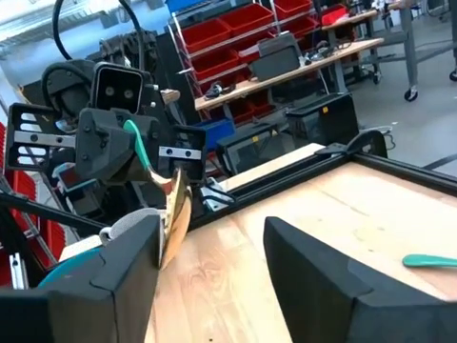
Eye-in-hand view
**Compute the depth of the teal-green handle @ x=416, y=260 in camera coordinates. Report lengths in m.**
0.38 m

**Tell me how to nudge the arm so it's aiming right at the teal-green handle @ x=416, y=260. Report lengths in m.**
0.28 m to the right; 0.18 m down

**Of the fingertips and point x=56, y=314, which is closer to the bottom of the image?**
point x=56, y=314

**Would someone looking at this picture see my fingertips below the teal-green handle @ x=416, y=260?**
no

